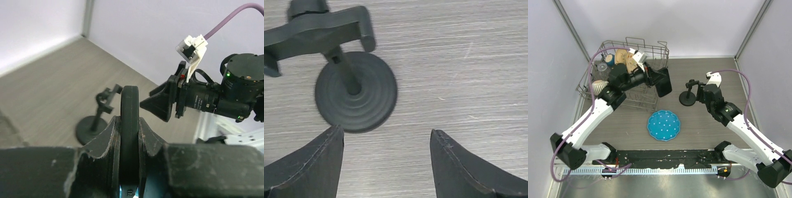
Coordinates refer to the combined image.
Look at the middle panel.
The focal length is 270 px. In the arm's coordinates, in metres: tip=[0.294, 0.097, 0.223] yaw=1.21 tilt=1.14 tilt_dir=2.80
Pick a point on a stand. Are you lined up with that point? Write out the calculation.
Stand: at (355, 91)
Spot straight below the gripper: (398, 160)
Offset right in the picture ≈ -0.053 m
Offset up in the picture ≈ 0.084 m
Picture right, in the arm's axes = (cos(yaw), sin(yaw)) = (cos(1.21), sin(1.21)) = (0.353, 0.936)
Picture up, in the arm's axes = (-sin(yaw), cos(yaw)) = (-0.936, 0.353)
Move = offset right × picture right + offset up × picture up = -0.053 × (0.353, 0.936) + 0.084 × (-0.936, 0.353) = (-0.097, -0.020) m
Goal = tip + move = (0.294, 0.097) + (-0.097, -0.020) = (0.197, 0.077) m
Distance to move = √((-0.097)² + (-0.020)²) = 0.099 m
Lined up (within 0.02 m)? 0.099 ≥ 0.02, so no
